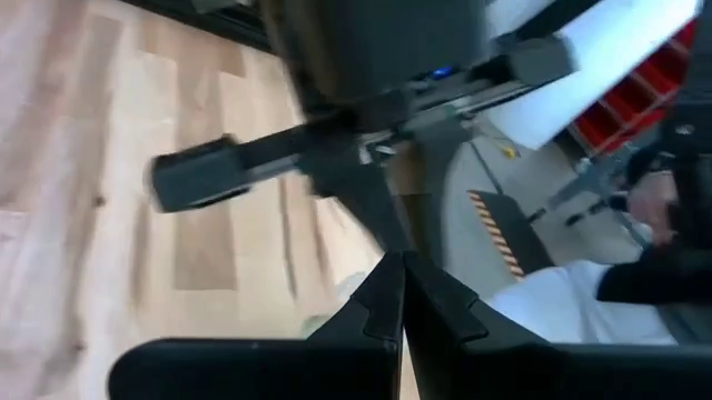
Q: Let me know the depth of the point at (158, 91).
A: Approximately 35.2cm.
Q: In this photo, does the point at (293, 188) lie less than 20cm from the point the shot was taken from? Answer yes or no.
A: No
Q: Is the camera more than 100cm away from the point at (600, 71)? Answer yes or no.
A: Yes
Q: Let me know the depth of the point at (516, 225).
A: Maybe 227.5cm.
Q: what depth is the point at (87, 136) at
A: Roughly 28.3cm.
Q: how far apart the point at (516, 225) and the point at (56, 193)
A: They're about 236.5cm apart.
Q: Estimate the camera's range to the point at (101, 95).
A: I'd say 31.5cm.
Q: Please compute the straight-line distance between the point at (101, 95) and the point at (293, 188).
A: ~18.7cm
